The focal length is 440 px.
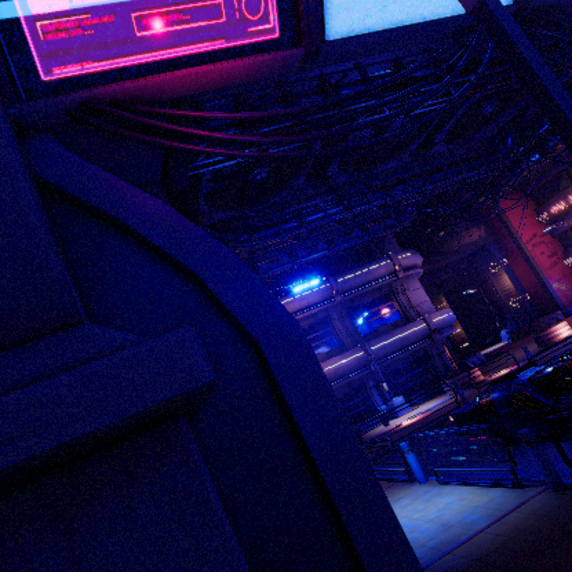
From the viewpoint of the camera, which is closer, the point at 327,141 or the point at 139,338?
the point at 139,338

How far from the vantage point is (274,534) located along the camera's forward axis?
5.54 m

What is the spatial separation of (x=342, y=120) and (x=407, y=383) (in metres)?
23.1

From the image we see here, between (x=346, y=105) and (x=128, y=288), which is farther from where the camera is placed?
(x=346, y=105)

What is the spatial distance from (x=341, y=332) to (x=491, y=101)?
14021mm

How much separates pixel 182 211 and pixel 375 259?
2212cm

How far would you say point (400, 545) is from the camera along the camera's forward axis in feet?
18.7

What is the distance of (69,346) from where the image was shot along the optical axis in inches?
128

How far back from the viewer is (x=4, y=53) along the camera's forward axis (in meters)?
5.84

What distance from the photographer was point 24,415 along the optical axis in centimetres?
255

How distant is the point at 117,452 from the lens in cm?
287

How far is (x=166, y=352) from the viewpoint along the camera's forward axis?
296 centimetres

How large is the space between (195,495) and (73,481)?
2.70 feet

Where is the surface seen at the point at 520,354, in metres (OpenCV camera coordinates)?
(14.70, 4.55, 29.29)

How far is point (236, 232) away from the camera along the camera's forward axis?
19644 millimetres

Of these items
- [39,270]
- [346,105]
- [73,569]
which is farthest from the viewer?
[346,105]

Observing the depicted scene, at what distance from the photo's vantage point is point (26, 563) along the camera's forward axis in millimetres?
2468

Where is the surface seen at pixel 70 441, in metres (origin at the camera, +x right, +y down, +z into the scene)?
(-1.36, 0.98, 2.57)

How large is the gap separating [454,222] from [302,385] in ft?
115

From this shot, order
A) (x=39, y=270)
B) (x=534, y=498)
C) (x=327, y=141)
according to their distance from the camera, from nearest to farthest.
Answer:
(x=39, y=270)
(x=534, y=498)
(x=327, y=141)

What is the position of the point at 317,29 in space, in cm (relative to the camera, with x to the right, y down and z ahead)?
(47, -422, 791)

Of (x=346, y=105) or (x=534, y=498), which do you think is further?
(x=346, y=105)

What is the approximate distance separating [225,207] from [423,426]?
1257 cm
